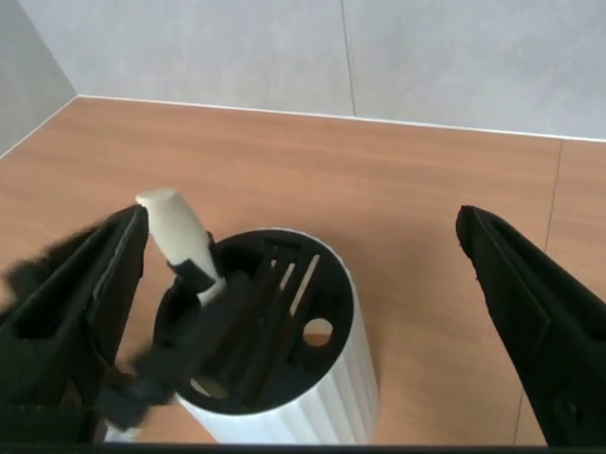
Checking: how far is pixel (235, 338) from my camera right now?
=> approx. 11.3 in
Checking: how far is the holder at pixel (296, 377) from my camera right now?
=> approx. 10.3 in
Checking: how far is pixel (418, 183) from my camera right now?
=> approx. 25.5 in
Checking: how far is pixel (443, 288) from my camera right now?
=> approx. 20.4 in
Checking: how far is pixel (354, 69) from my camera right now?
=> approx. 27.2 in
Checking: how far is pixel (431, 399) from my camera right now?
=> approx. 17.1 in
